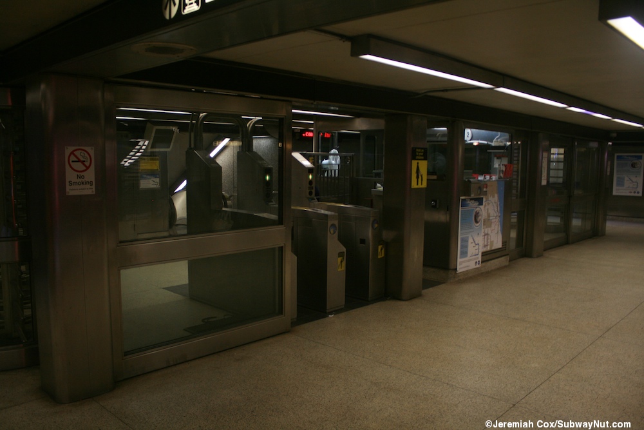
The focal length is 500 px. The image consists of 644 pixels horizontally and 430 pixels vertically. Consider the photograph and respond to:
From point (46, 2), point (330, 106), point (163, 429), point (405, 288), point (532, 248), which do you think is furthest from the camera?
point (532, 248)

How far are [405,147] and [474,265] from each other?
8.12 feet

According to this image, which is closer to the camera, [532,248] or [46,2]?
[46,2]

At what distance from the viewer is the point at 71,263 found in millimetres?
3371

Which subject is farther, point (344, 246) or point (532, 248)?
point (532, 248)

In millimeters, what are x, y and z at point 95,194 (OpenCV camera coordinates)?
(-1541, -140, 3438)

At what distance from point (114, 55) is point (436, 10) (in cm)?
173

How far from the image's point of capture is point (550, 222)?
10.2m

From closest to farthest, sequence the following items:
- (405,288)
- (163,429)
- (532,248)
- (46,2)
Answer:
(46,2), (163,429), (405,288), (532,248)

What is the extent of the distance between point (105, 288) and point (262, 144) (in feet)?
6.64

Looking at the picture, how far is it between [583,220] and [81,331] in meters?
10.9

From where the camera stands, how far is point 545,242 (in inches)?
385

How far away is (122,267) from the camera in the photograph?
3670 millimetres

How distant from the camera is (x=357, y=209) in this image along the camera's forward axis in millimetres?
6066

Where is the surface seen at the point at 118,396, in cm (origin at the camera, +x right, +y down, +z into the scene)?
(-142, 127, 353)

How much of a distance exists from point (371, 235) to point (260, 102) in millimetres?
2236

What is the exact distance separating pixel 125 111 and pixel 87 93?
1.62 feet

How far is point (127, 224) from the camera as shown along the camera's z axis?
3846 mm

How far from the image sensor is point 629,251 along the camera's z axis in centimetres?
973

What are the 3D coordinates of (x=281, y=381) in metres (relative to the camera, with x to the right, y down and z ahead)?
(-0.31, 1.25, 3.79)

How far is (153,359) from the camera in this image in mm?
3947

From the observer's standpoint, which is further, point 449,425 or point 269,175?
point 269,175

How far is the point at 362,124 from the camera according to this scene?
311 inches
